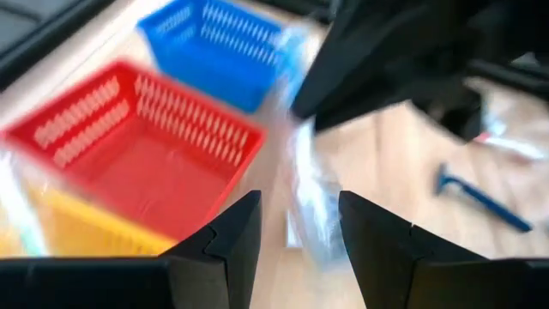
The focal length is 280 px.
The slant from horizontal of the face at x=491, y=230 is 0°.
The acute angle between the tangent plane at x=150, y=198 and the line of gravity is 89°.
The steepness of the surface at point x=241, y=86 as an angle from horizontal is 81°.
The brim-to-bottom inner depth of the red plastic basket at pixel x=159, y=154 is 0.05 m.
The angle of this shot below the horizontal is 53°.
